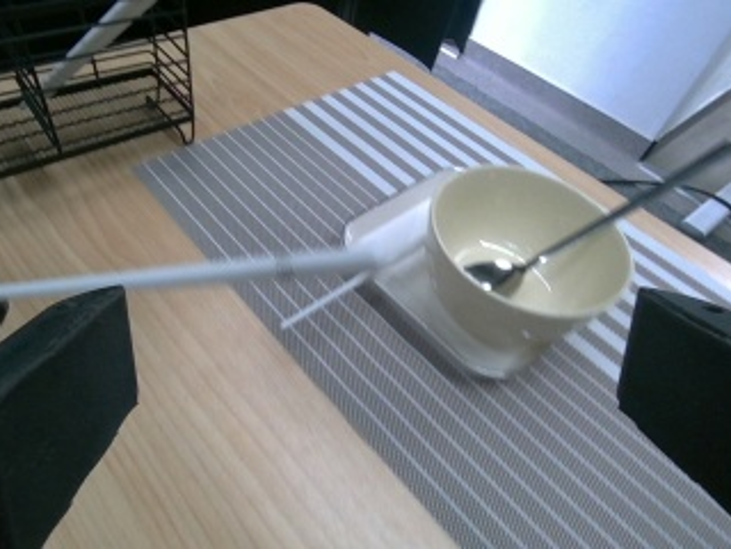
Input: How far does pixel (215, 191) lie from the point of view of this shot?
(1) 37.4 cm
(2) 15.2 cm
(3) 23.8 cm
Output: 1
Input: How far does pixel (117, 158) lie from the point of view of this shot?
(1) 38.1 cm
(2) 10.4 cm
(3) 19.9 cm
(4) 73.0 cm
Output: 1
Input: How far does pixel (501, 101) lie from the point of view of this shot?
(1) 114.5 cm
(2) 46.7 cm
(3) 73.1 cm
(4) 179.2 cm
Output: 4
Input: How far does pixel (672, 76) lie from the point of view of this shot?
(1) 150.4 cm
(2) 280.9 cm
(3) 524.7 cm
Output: 1
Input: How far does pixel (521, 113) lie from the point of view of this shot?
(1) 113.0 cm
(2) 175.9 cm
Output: 2
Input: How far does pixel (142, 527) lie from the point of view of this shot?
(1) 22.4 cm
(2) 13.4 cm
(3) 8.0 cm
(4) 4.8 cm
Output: 1
